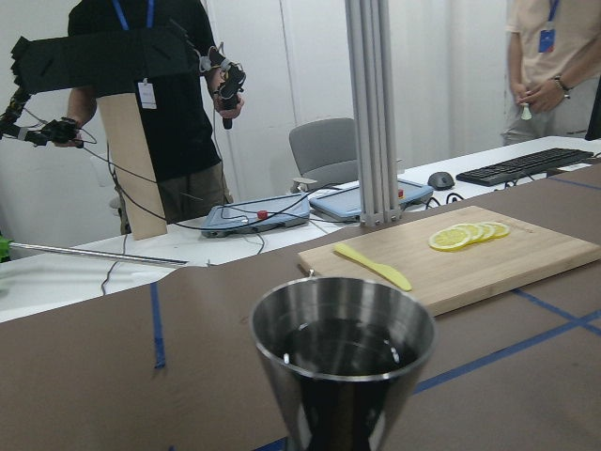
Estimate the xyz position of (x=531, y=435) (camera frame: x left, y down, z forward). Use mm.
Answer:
(-169, 151, 317)

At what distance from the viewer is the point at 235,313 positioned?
0.55m

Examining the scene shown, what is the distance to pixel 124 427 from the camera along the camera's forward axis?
0.39 m

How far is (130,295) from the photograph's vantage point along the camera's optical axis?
2.123ft

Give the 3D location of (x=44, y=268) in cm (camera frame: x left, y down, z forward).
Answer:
(66.5, 10.4, 113.1)

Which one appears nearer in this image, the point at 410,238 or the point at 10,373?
the point at 10,373

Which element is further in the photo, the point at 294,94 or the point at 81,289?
the point at 294,94

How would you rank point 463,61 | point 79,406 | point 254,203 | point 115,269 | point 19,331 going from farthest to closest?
point 463,61, point 254,203, point 115,269, point 19,331, point 79,406

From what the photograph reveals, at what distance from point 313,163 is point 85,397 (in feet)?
6.77

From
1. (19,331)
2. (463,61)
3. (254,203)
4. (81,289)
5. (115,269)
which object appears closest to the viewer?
(19,331)

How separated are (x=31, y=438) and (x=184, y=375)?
0.14 metres

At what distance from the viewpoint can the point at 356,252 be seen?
2.040 feet

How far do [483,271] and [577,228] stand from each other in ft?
0.75

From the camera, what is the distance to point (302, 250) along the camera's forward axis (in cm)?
71.7

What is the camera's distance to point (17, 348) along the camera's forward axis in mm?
547

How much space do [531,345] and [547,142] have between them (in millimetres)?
1533

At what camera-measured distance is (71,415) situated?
0.41 meters

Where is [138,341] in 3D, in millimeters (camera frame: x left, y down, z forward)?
(193, 135, 520)

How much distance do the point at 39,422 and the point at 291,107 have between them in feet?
8.13

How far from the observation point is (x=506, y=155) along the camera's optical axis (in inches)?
62.39

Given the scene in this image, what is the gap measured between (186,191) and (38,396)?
122.1 cm

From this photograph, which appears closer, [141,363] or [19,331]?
[141,363]

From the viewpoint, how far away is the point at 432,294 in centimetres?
49.5
